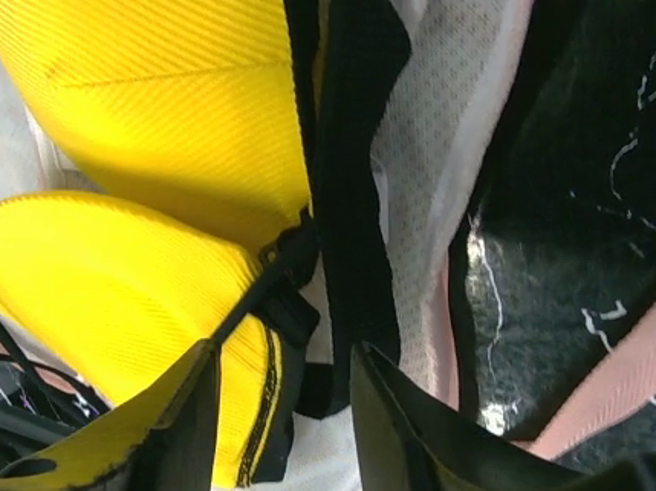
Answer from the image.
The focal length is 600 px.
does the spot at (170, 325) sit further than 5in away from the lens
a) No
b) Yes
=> b
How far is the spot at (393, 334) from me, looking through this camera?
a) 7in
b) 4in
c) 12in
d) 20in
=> a
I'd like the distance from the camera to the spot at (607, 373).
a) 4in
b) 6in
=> b
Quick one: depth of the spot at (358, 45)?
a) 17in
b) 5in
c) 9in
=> b
